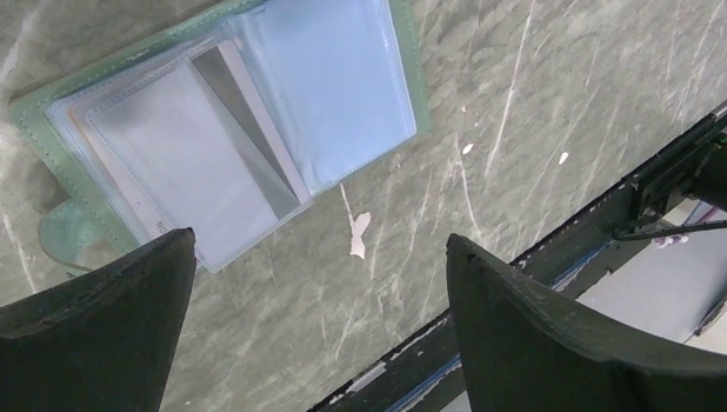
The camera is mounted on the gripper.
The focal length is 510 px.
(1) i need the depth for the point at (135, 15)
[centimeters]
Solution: The camera is 16.7 cm from the point at (135, 15).
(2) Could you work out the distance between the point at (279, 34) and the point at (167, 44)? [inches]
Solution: Looks like 1.6 in.
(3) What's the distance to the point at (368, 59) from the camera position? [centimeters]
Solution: Depth: 21.9 cm.
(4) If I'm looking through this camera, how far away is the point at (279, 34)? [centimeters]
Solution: 19.1 cm.
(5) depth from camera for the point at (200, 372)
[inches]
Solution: That's 10.8 in.
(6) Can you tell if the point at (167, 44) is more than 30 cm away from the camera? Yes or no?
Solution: no
